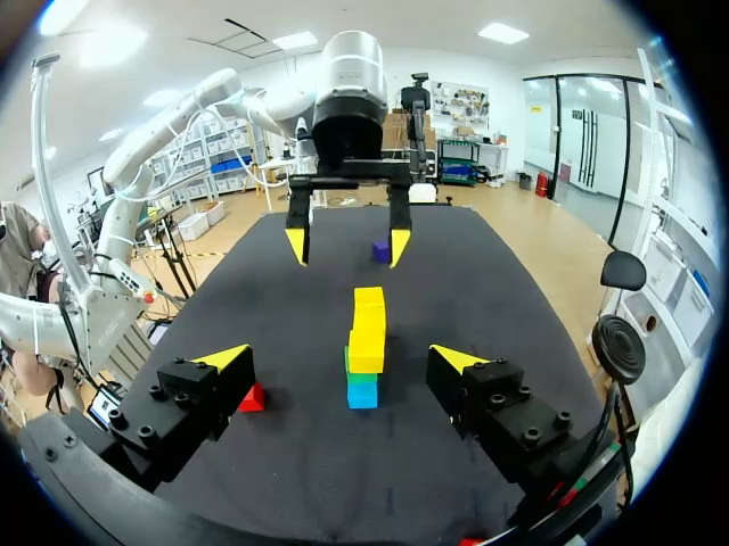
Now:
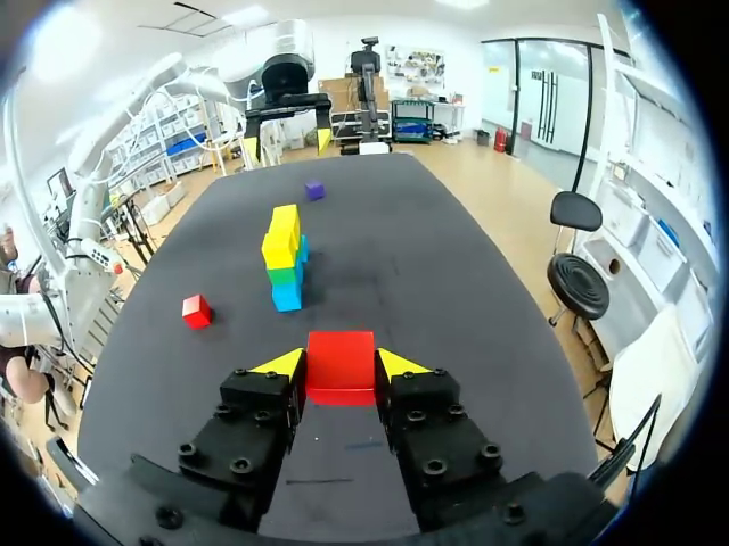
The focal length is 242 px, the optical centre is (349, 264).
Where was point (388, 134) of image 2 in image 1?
[434, 175]
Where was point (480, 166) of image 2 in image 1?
[522, 212]
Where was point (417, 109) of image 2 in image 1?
[462, 150]
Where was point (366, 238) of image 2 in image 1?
[445, 320]
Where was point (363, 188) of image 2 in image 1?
[434, 251]
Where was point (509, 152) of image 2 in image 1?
[550, 197]
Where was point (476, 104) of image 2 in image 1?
[519, 145]
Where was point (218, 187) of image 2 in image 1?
[265, 226]
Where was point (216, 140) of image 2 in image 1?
[263, 166]
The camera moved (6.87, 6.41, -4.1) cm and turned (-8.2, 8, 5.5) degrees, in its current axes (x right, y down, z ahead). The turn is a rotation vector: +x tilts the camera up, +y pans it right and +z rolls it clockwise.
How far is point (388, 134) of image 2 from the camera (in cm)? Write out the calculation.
Match in image 1: (434, 175)
Lens distortion: too large to triangulate
Estimated depth ≈ 345.4 cm
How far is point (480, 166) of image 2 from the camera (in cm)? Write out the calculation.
Match in image 1: (522, 212)
Lens distortion: too large to triangulate
Estimated depth ≈ 275.6 cm
